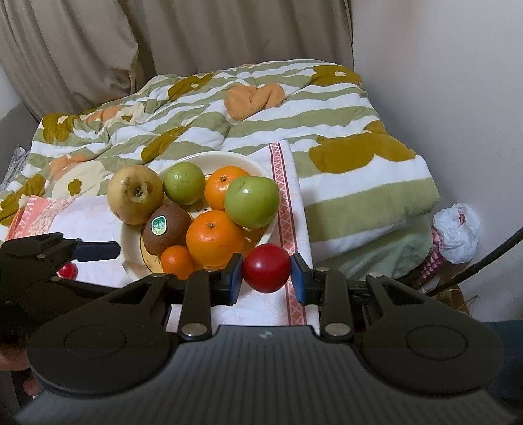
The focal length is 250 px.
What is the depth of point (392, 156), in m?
0.42
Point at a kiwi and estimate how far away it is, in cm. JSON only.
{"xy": [166, 233], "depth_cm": 23.9}
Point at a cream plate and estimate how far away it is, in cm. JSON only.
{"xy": [129, 240], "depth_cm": 26.6}
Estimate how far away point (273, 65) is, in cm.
104.9
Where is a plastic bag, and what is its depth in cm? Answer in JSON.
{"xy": [457, 232], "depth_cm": 47.4}
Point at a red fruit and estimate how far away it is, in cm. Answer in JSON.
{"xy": [265, 266], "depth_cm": 12.7}
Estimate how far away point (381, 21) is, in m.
0.65
